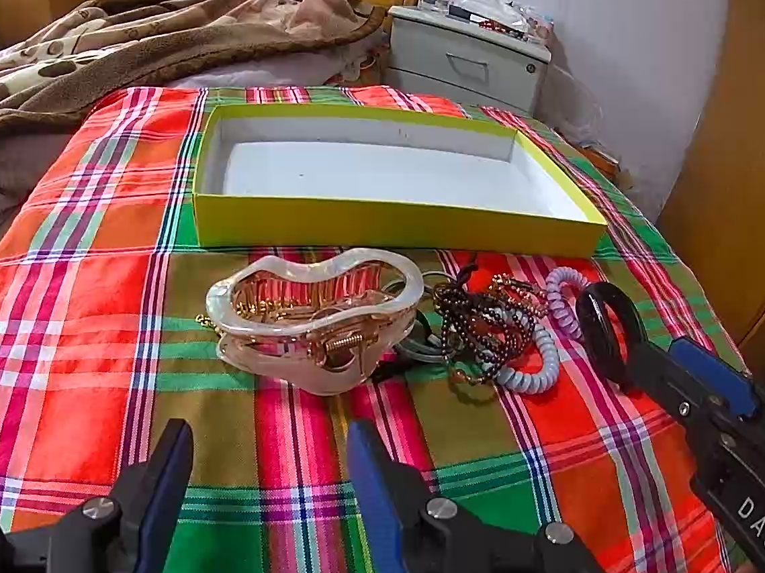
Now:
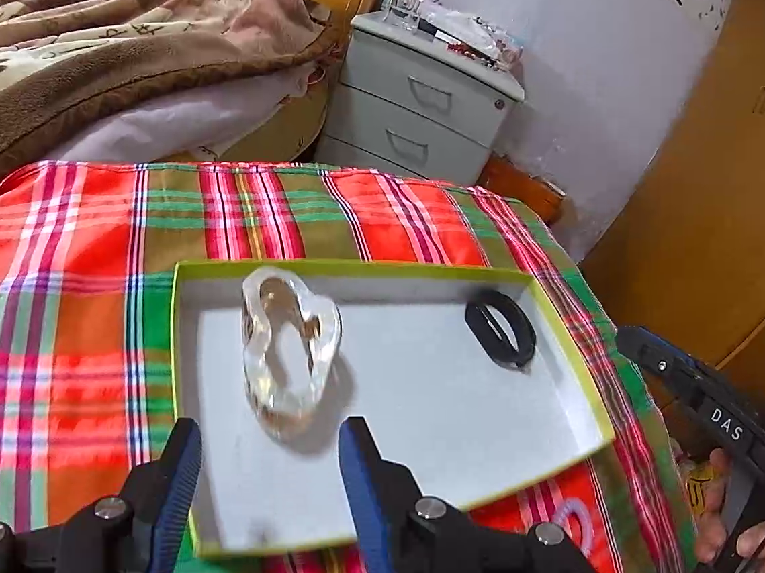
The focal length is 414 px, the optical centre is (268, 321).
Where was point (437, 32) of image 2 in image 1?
[471, 16]
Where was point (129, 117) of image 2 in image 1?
[199, 79]
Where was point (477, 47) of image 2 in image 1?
[506, 23]
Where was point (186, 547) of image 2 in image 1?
[197, 239]
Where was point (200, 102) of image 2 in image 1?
[257, 71]
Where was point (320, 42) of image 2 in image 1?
[362, 29]
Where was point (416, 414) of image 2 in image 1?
[401, 193]
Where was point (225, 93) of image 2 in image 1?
[278, 65]
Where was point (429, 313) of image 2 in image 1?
[421, 151]
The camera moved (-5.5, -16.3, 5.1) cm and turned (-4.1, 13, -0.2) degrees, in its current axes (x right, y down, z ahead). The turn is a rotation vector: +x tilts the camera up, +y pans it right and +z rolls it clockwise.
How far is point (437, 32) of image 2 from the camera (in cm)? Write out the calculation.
Same point in image 1: (471, 16)
Lens distortion: too large to triangulate
Estimated depth ~ 76.5 cm
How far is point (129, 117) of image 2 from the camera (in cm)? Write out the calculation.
Same point in image 1: (199, 79)
Lens distortion: too large to triangulate
Estimated depth ~ 42.7 cm
